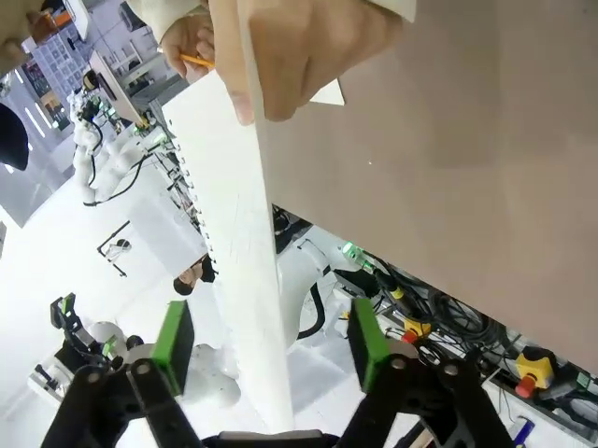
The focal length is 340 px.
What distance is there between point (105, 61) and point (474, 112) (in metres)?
2.058

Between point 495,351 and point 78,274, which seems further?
point 78,274

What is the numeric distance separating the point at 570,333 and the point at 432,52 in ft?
1.087

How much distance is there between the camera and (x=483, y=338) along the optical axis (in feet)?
2.183

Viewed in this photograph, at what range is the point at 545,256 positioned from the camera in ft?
0.856

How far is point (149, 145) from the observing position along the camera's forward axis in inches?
79.77

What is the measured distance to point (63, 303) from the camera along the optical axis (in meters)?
0.428

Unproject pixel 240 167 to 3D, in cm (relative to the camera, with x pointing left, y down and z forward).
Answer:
(3.0, -3.3, 16.8)

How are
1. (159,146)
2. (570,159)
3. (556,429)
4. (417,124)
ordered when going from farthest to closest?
(159,146) > (556,429) > (417,124) > (570,159)

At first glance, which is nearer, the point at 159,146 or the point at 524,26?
the point at 524,26

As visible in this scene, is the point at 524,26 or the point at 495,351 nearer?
the point at 524,26

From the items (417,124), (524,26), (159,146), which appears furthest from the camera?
(159,146)

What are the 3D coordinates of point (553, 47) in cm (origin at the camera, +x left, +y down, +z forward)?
(-15.7, -11.4, 14.4)

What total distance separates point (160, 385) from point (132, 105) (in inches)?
82.11

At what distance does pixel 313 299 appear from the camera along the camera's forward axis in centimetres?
89.1

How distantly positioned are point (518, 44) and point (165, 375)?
25.9cm

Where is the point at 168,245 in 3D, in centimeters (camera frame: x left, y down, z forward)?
(96.9, 10.6, 236.8)

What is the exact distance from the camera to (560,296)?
270 mm

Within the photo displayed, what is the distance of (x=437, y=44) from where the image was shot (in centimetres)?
21.5

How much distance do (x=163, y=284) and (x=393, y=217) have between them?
262.3 centimetres

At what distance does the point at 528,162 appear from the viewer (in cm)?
22.1

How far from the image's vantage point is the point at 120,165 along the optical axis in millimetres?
1936

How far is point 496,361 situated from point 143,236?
2.340 m
